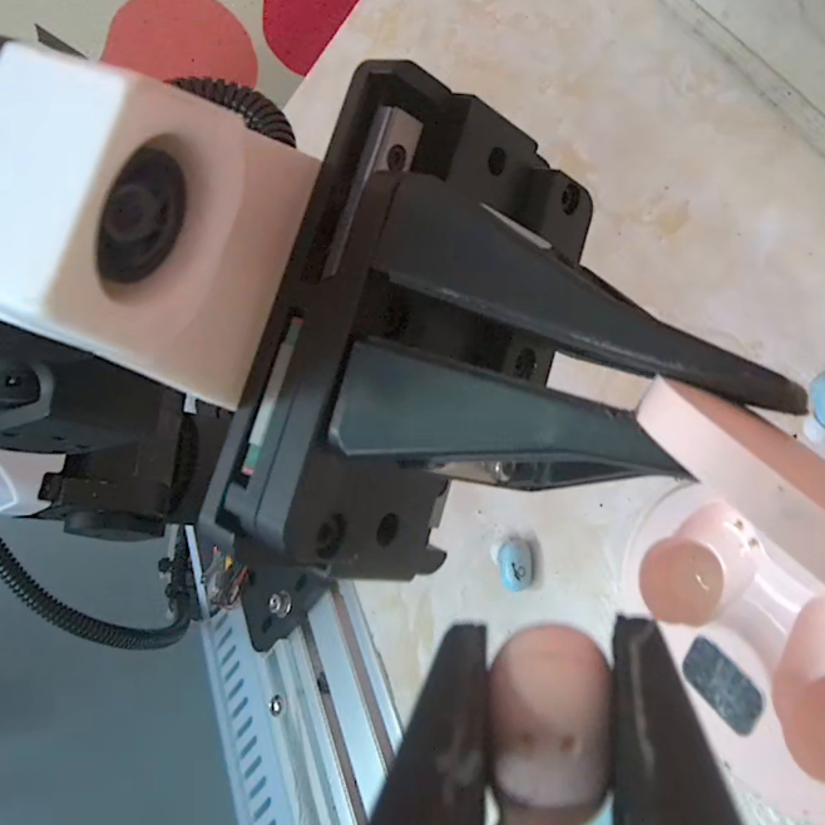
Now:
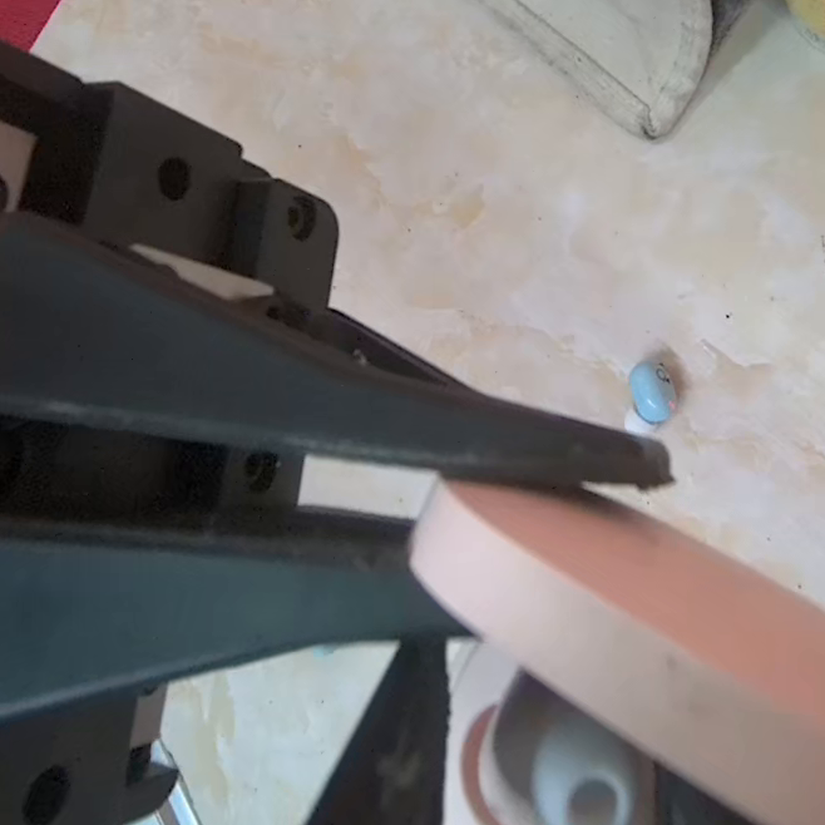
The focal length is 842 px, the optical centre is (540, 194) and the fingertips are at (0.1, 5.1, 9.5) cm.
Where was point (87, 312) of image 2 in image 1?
[463, 238]
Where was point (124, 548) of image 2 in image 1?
[475, 377]
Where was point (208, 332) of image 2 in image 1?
[531, 262]
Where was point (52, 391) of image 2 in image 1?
[442, 281]
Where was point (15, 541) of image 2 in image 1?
[418, 360]
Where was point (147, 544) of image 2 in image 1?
[489, 377]
